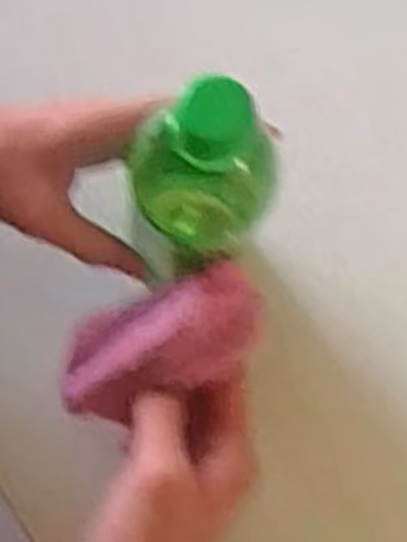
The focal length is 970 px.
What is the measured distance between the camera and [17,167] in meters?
0.445

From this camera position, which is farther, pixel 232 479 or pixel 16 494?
pixel 16 494

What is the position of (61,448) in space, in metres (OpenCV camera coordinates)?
(-0.076, 0.092, 0.528)

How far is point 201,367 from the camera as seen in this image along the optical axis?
45.6 centimetres

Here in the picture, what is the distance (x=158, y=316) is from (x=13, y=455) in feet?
0.441

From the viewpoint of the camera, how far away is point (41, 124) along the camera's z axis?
1.455 ft

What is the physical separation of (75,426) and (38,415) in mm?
21

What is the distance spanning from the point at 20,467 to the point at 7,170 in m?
0.173

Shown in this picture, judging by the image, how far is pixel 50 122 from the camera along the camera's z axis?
444 millimetres

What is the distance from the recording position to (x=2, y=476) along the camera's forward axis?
0.532 meters

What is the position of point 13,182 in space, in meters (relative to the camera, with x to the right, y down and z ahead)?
(-0.088, -0.041, 0.446)

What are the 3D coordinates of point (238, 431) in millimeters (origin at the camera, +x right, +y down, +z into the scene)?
(15, 72, 461)

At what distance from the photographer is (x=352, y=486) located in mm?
531

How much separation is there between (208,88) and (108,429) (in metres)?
0.230

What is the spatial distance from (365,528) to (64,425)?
6.45 inches

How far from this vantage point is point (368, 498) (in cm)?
53.2

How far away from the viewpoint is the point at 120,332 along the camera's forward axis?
461 millimetres

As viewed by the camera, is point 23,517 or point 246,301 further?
point 23,517

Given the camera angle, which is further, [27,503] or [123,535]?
[27,503]

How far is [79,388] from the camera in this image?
1.523 feet

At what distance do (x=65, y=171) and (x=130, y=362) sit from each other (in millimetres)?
93
